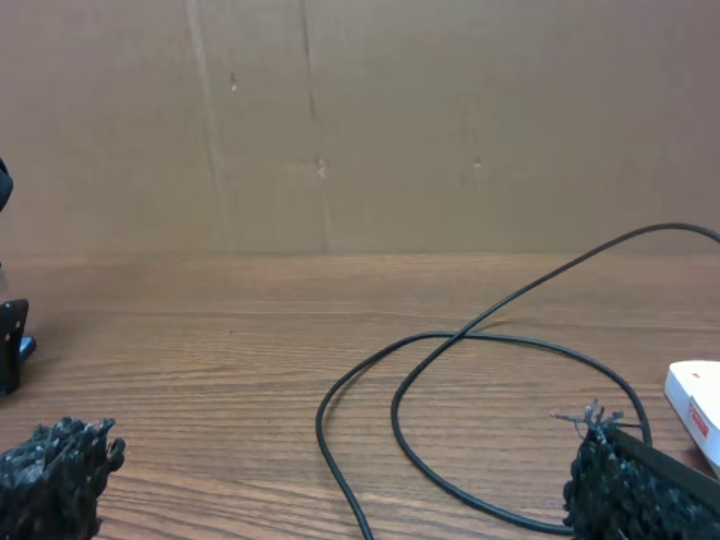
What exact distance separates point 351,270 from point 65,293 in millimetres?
373

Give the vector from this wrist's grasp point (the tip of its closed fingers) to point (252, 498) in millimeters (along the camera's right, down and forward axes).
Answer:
(-66, 113, 215)

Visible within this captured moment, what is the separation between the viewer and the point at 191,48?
58.5cm

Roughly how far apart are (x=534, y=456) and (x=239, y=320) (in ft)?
1.04

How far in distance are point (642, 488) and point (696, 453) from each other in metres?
0.31

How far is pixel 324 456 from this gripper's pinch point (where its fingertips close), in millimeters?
258

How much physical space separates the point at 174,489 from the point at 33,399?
0.20 meters

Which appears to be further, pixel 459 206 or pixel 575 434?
pixel 459 206

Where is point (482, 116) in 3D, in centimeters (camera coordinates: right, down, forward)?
(14.0, -17.7, 56.2)

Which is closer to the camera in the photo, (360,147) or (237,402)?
(237,402)

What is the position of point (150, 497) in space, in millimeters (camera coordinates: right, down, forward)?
(-139, 151, 317)

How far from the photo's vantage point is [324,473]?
325mm

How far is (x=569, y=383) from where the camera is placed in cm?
38.9

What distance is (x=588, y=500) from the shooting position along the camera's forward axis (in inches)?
3.63

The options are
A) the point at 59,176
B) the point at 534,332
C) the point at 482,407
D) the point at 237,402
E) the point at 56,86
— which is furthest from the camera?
the point at 59,176

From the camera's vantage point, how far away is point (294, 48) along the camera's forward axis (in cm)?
56.5

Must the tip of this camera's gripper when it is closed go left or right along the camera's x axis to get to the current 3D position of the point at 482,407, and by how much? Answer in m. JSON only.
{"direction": "right", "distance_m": 0.095}

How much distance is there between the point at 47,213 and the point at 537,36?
2.337 feet

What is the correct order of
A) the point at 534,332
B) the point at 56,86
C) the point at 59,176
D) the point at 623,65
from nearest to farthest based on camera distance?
the point at 534,332
the point at 623,65
the point at 56,86
the point at 59,176

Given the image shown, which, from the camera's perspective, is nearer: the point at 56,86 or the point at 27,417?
the point at 27,417

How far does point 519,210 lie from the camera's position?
599 millimetres

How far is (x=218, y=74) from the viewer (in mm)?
592

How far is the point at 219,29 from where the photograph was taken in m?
0.57

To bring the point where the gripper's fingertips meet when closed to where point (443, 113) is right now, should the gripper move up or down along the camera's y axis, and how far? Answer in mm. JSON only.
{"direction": "up", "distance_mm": 217}

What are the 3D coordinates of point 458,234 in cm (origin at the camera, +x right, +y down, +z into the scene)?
(12.4, -4.5, 62.5)

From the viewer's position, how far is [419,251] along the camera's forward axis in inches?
25.26

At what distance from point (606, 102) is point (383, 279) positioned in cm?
31.3
